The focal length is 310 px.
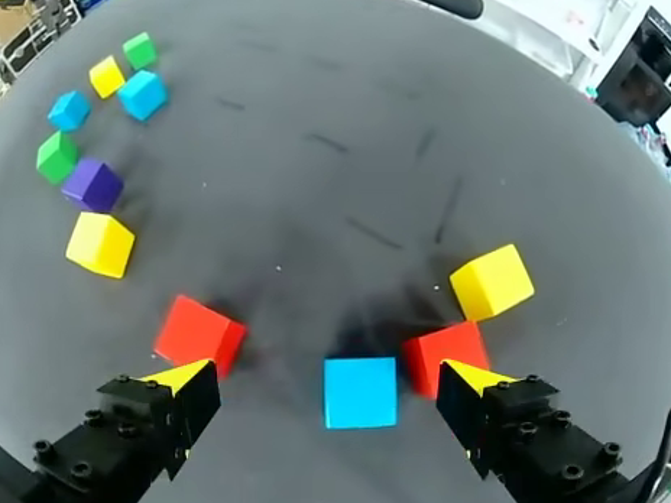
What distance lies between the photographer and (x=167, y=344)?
117 mm

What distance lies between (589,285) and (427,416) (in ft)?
0.513

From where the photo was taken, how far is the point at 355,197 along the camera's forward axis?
0.182 m

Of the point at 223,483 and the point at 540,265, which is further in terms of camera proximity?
the point at 540,265

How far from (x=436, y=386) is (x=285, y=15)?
0.376m

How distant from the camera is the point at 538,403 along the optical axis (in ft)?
0.193

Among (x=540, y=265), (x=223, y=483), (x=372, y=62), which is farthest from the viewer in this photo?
(x=372, y=62)

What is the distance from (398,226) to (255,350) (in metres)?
0.106

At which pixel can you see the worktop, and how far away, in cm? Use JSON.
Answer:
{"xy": [330, 138], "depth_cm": 19.9}

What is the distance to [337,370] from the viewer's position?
0.118 metres

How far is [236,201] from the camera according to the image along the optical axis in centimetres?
17.9

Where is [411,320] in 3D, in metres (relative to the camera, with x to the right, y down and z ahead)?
(0.041, 0.037, 0.157)

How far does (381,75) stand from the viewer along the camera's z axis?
8.98 inches

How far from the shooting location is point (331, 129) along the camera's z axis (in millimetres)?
202

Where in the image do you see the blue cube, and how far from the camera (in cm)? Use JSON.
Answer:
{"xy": [360, 393], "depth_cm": 11.5}

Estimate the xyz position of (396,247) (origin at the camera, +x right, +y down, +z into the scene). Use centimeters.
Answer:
(3.5, -0.2, 17.2)

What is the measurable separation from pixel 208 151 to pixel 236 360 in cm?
14.0

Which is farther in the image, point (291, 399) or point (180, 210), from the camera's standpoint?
point (180, 210)

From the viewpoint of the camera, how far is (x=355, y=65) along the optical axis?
23.2cm

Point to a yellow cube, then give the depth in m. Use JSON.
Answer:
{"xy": [492, 282], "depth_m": 0.134}
